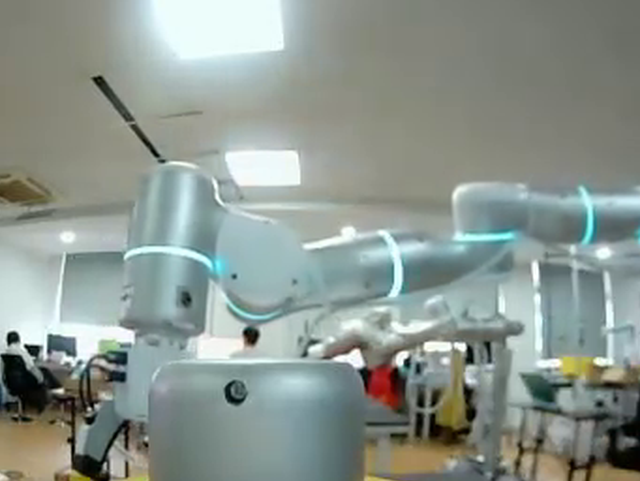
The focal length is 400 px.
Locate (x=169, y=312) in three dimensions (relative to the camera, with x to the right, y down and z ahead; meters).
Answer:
(-0.144, 0.067, 0.358)

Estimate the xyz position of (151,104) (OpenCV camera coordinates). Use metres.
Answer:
(-1.115, -0.984, 2.468)

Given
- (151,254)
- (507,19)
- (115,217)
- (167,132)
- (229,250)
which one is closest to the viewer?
(151,254)

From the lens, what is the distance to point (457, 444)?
3.714 metres

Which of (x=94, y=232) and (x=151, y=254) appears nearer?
(x=151, y=254)

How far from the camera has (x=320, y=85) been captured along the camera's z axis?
2448mm

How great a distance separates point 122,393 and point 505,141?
10.772 ft

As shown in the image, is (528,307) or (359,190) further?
(528,307)

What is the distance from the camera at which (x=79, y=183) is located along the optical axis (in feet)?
11.282

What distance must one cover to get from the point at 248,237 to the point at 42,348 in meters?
5.571

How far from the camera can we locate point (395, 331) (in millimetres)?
1699

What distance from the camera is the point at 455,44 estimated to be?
6.593ft

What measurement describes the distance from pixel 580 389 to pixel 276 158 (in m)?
4.027

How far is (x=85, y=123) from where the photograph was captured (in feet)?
8.248

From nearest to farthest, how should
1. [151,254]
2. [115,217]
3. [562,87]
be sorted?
[151,254]
[562,87]
[115,217]

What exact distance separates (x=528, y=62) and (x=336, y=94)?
1278mm

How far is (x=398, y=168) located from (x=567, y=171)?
1667mm

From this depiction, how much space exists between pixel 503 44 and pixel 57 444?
186.51 inches

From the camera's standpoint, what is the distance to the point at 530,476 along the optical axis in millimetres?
2128

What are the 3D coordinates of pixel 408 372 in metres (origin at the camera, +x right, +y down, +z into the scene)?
(1.044, 1.478, 4.321)

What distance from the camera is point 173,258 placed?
377 millimetres

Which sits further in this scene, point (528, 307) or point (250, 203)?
point (528, 307)

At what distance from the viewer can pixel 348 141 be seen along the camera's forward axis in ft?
10.269
